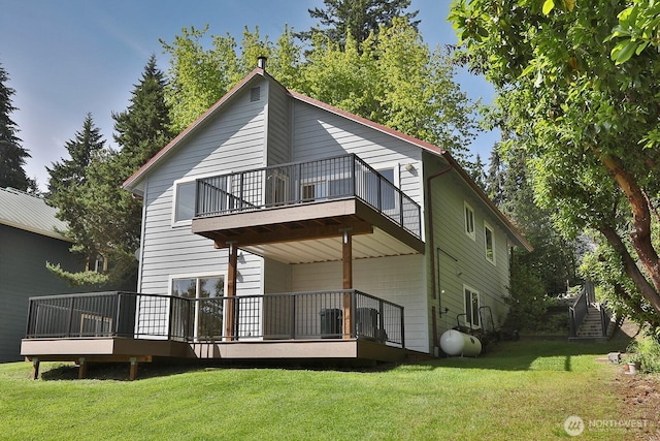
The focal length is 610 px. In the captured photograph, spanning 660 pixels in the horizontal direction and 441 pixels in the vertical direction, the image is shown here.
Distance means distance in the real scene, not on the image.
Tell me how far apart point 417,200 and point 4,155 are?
36039mm

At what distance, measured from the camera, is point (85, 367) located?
1393cm

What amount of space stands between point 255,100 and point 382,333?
7.84m

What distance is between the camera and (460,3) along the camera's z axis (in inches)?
275

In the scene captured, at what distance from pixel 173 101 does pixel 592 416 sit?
93.3ft

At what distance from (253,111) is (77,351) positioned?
7.98 meters

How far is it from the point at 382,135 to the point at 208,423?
10220 mm

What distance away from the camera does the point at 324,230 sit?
13930 millimetres

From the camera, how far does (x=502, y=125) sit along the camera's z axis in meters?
12.4

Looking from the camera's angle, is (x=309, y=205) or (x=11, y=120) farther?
(x=11, y=120)

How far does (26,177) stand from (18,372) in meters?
31.7

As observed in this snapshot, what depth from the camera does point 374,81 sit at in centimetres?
3388

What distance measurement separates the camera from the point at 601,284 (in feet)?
50.4

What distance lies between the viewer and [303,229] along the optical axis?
1416cm

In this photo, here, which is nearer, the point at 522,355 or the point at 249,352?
the point at 249,352

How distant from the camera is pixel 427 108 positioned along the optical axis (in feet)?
102

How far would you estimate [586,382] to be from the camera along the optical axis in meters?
10.6

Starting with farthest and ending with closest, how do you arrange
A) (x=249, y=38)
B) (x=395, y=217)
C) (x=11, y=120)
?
(x=11, y=120)
(x=249, y=38)
(x=395, y=217)

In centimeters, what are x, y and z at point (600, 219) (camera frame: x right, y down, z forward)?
(556, -2, 1259)

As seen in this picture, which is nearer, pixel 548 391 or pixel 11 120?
pixel 548 391

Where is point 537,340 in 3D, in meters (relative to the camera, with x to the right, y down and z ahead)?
(7.54, 4.34, 22.22)

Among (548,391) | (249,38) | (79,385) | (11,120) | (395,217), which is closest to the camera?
(548,391)

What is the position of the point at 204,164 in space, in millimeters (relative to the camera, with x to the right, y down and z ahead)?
(-3681, -1636, 18000)
